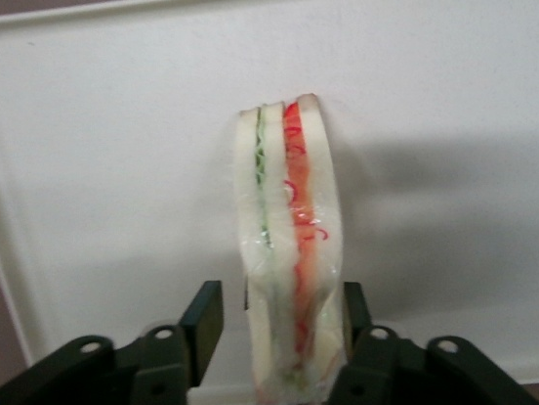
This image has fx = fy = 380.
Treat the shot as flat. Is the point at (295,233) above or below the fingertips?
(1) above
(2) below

(1)

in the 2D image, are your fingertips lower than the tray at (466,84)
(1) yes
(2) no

(1)

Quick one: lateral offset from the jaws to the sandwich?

Right: 0.2 cm

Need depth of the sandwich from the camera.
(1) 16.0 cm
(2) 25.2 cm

(1)

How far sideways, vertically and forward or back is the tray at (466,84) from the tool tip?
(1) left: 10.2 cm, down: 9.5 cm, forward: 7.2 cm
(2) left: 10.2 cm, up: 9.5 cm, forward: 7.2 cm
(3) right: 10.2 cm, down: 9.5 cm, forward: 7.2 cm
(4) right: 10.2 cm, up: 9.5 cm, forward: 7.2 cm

(4)

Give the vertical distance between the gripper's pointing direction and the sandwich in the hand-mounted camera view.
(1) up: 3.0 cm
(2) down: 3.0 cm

(1)

